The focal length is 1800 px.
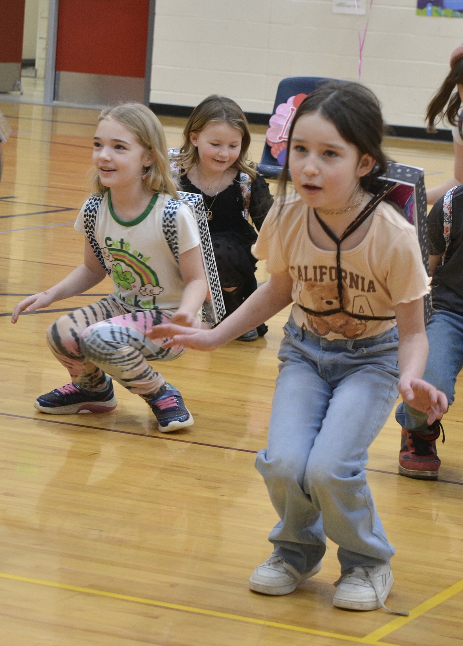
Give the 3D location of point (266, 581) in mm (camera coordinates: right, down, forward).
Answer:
(53, 391, 2732)

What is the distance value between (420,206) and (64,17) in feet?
56.1

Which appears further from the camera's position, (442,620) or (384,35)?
(384,35)

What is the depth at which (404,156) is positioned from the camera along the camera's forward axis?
1548 cm

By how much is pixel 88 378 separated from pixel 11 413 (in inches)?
7.6

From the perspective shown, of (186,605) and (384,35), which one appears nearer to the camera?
(186,605)

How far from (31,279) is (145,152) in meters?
2.30

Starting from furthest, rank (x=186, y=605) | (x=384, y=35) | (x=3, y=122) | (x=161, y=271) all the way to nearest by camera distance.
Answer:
(x=384, y=35)
(x=3, y=122)
(x=161, y=271)
(x=186, y=605)

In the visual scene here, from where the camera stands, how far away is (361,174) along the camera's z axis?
108 inches

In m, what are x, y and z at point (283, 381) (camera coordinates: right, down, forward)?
(0.08, 0.09, 2.86)

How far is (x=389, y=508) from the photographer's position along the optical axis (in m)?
3.46

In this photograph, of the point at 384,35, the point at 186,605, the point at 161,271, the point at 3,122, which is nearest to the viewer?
the point at 186,605

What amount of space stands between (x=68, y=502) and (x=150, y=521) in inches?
7.3

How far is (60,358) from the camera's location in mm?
4133

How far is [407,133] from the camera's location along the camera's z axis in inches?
738

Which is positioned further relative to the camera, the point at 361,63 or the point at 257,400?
the point at 361,63

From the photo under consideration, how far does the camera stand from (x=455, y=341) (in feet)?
13.1

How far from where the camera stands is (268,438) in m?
2.73

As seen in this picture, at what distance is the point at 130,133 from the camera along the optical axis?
4.09 m

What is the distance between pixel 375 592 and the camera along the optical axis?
106 inches

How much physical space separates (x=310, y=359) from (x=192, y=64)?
52.9 ft

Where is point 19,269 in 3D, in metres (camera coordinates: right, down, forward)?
(-0.78, -0.20, 6.67)

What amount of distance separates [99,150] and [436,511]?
121 centimetres
